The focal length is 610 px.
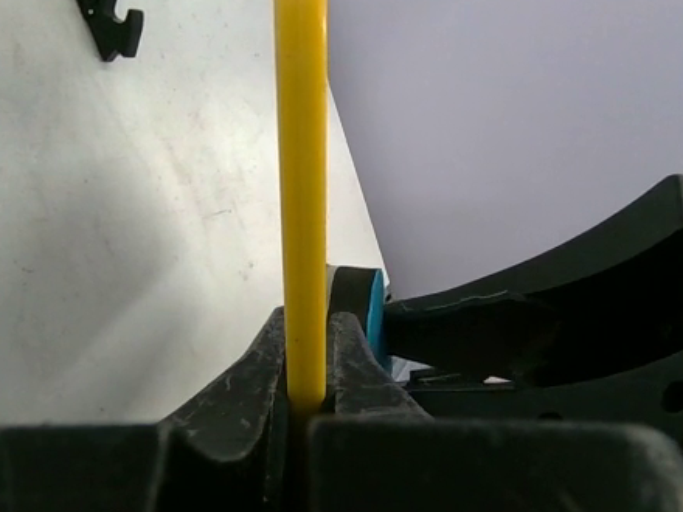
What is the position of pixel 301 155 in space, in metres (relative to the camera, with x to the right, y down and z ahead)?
(-0.005, -0.012, 0.074)

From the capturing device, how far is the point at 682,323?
0.530ft

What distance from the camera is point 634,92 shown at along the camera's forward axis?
0.735 meters

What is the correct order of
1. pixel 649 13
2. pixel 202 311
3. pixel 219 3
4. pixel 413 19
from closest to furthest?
pixel 202 311, pixel 219 3, pixel 649 13, pixel 413 19

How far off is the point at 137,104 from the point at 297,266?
1.281 feet

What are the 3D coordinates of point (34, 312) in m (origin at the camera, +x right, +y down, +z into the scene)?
(-0.158, 0.029, 0.313)

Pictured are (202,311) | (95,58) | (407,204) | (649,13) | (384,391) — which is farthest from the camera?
(407,204)

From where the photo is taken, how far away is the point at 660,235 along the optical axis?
0.156 meters

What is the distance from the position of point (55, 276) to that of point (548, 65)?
2.117 ft

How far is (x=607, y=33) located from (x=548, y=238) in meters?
0.261

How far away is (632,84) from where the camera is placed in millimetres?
733

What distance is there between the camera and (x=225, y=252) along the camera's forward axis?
489 mm

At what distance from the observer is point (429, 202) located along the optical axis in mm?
841

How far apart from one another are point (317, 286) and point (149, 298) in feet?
1.101

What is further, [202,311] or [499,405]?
[202,311]

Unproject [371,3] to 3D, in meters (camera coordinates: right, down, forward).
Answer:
(0.040, -0.335, 0.806)

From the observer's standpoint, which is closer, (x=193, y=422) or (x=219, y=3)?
(x=193, y=422)

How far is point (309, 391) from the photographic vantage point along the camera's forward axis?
0.091 metres

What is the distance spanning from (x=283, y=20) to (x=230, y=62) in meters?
0.535

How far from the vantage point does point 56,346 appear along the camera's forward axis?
321 mm

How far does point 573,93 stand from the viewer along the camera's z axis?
2.481 feet

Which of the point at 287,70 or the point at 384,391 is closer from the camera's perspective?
the point at 287,70

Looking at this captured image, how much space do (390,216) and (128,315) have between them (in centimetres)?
53.5
